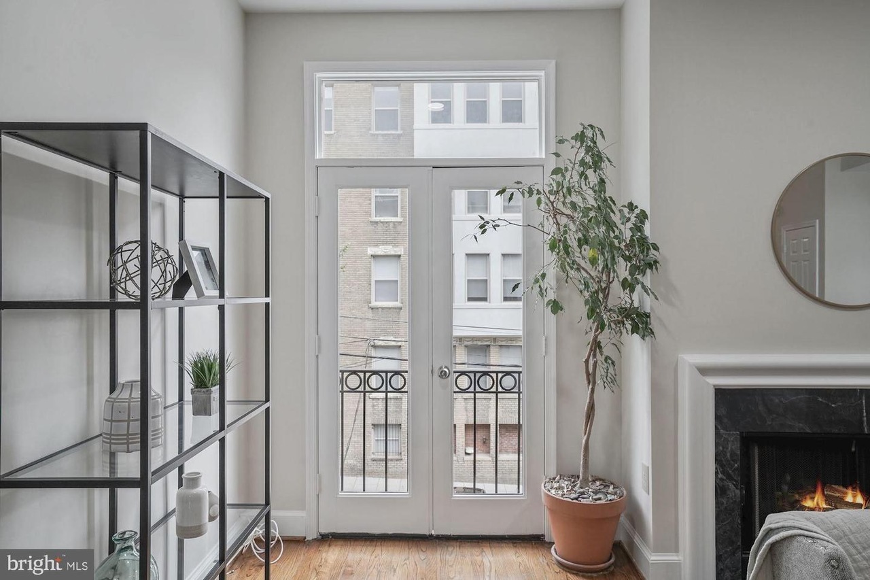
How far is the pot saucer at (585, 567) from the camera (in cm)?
267.4
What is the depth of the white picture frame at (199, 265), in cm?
187.6
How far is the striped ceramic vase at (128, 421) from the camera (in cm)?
141.3
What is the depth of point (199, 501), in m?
1.724
